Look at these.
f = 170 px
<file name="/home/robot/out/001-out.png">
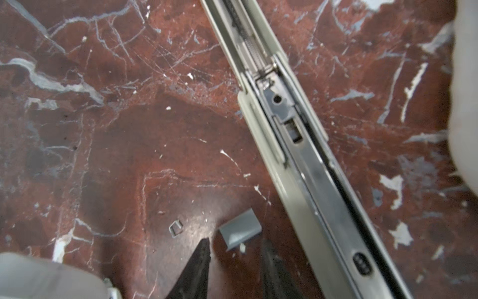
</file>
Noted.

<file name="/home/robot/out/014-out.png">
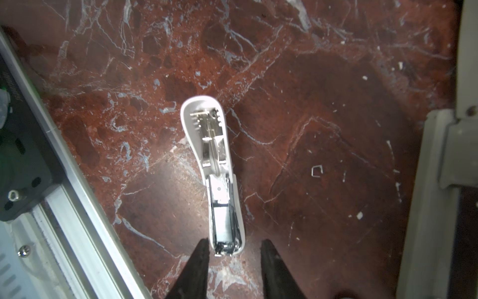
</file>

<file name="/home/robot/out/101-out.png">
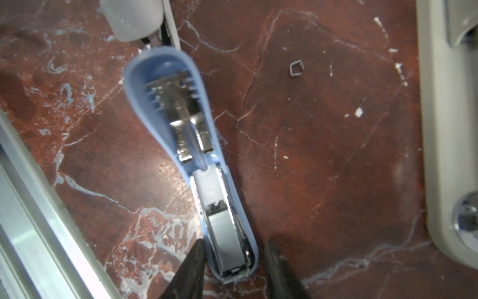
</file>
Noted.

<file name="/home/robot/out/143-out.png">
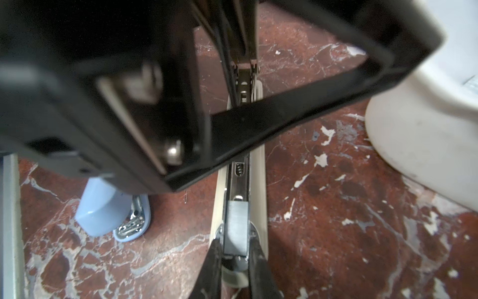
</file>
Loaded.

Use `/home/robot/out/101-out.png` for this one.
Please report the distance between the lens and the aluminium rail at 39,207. Its depth is about 11.8 cm.
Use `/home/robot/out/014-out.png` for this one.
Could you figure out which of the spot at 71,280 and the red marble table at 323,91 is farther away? The spot at 71,280 is the farther one.
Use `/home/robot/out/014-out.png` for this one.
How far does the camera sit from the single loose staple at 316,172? Somewhere near 13.2 cm.
